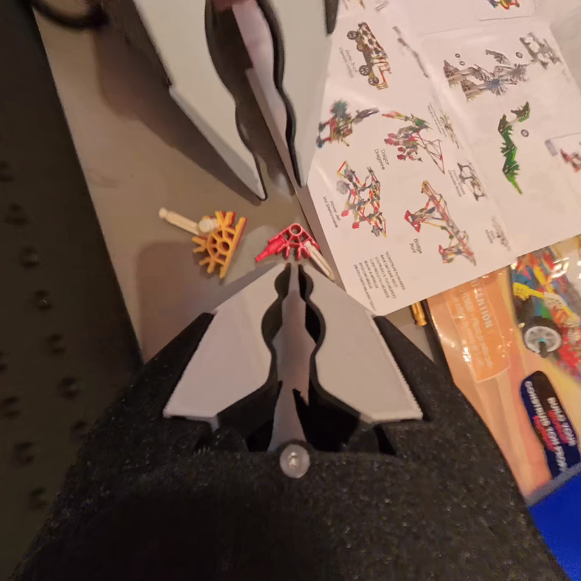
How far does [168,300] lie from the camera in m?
0.157

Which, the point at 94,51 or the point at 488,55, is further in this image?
the point at 488,55

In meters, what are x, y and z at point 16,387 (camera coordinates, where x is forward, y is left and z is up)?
(0.124, 0.126, -0.045)

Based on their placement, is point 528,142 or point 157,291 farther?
point 528,142

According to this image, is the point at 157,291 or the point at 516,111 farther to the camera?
the point at 516,111

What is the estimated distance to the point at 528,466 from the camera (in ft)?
0.546

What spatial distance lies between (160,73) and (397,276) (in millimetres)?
158

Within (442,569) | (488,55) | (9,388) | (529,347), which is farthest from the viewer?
(488,55)

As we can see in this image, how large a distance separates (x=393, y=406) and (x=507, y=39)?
1.080 ft

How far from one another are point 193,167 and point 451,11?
25.1 centimetres

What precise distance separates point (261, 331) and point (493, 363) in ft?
0.555

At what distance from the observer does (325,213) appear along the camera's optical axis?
17.0 centimetres

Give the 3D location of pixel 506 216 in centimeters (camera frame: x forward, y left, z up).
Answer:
(18.6, -15.7, 5.3)

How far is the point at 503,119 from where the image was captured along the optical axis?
0.654 ft

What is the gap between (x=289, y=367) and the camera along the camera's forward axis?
165 millimetres

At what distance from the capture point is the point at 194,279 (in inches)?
6.34

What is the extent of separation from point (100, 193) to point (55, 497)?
0.154 meters

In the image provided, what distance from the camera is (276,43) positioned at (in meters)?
0.113

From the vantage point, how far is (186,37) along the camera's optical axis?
102 millimetres

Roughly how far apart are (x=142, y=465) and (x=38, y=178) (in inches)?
6.13

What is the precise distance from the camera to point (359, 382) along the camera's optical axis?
0.232 ft

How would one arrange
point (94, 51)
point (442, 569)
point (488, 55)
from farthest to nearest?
point (488, 55)
point (94, 51)
point (442, 569)

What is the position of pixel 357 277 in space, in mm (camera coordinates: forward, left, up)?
(168, -44, 8)
